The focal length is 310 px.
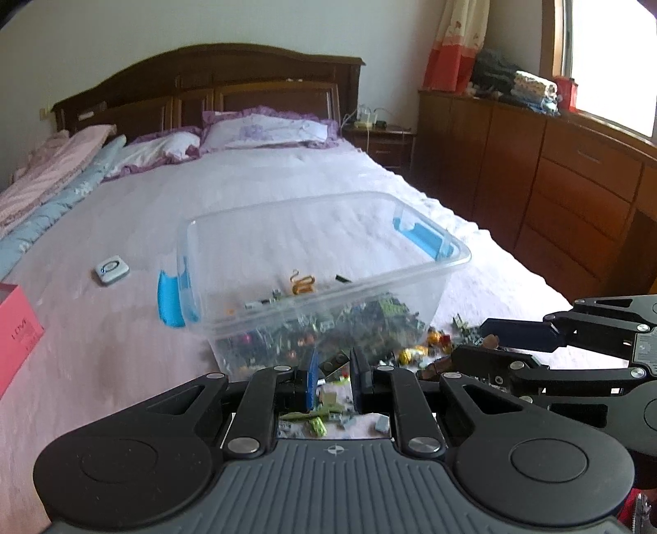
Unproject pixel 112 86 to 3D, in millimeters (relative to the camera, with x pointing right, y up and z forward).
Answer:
(-1388, 1216, 1233)

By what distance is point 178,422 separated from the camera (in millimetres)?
64

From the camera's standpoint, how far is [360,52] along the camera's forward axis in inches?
63.33

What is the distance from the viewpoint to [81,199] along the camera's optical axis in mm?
897

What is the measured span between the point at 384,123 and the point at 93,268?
177.7cm

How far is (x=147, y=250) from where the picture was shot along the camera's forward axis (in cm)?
54.3

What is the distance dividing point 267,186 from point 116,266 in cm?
51.8

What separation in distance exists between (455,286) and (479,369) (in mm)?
337

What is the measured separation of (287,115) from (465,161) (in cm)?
105.8

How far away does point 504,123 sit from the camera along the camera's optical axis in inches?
47.90

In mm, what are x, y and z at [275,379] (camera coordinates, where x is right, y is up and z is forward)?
(-20, -32, 97)

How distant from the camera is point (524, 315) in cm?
41.0

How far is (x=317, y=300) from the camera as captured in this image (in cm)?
22.9

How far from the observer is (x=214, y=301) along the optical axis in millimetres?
419

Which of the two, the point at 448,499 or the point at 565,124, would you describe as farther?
the point at 565,124

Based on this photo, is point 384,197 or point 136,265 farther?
point 136,265

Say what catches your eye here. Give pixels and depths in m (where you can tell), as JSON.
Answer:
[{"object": "dark brick", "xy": [335, 362]}, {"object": "bed", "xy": [122, 328], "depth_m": 0.356}, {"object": "bin", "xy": [324, 263], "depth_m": 0.438}]

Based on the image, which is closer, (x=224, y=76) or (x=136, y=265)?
(x=136, y=265)
